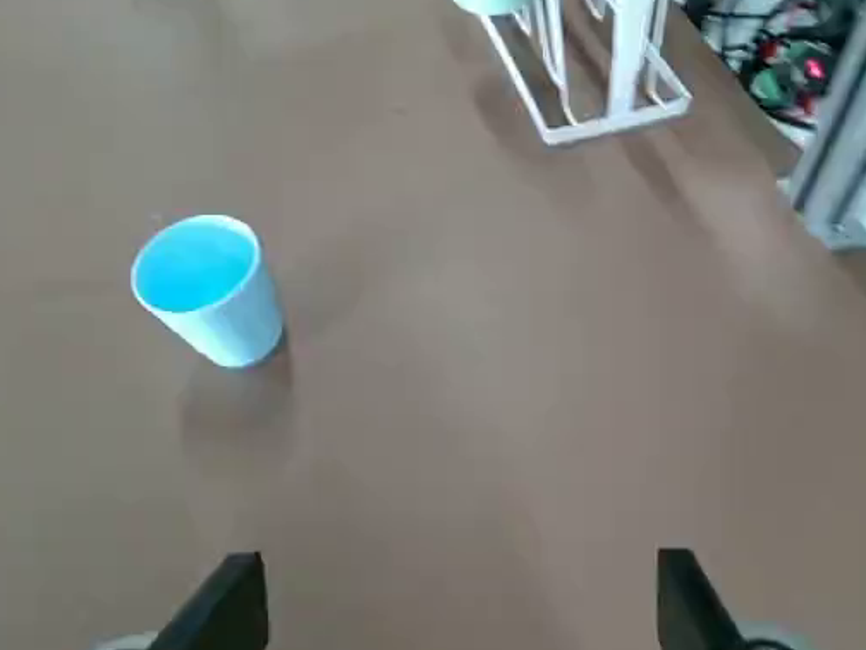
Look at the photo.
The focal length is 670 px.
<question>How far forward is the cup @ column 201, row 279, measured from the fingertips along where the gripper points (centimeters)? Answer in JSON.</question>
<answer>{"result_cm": 29.8}</answer>
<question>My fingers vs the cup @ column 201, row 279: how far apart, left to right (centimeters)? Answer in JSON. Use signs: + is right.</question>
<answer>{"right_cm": -19.6}</answer>
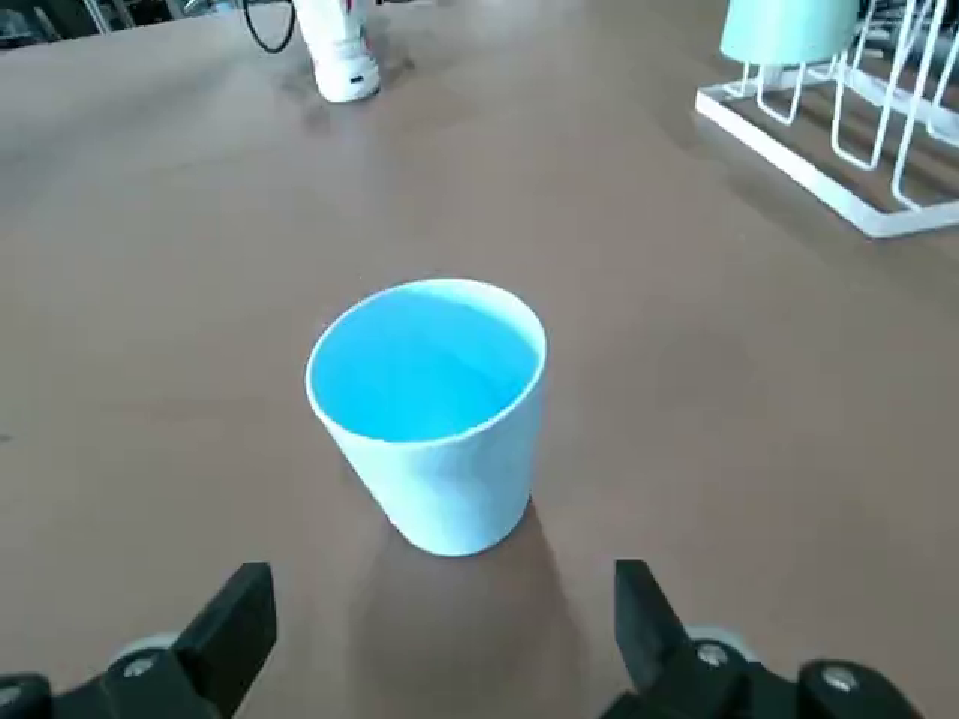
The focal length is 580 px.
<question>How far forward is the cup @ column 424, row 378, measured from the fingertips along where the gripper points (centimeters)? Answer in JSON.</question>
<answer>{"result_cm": 8.0}</answer>
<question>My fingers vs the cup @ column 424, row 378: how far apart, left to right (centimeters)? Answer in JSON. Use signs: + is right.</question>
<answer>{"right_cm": -1.4}</answer>
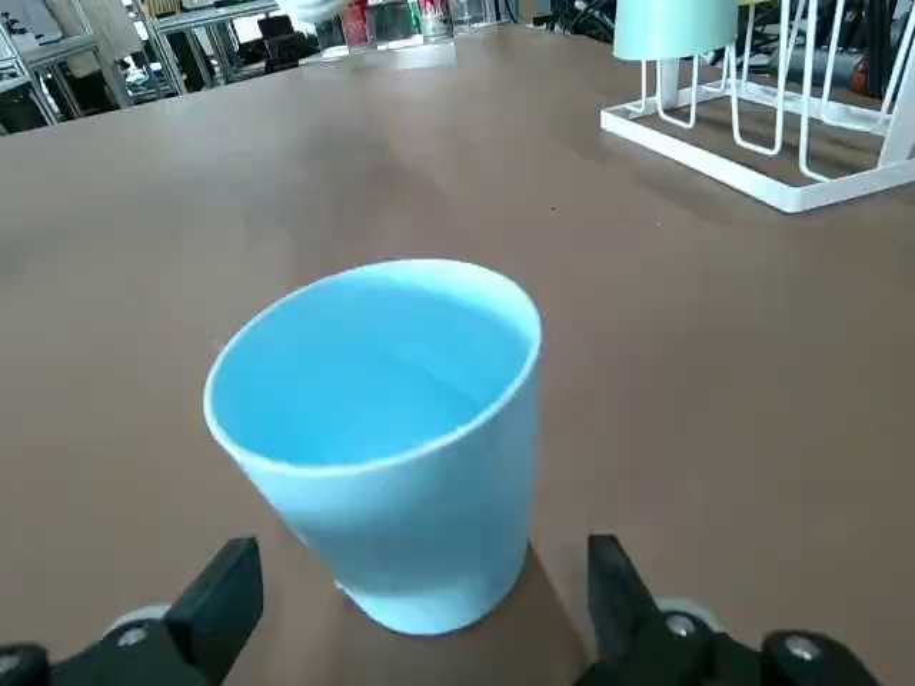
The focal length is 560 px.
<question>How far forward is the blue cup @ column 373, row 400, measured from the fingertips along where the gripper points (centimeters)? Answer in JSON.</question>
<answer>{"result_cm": 2.0}</answer>
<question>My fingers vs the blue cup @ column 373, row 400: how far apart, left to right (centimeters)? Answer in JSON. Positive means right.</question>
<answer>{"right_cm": -1.8}</answer>
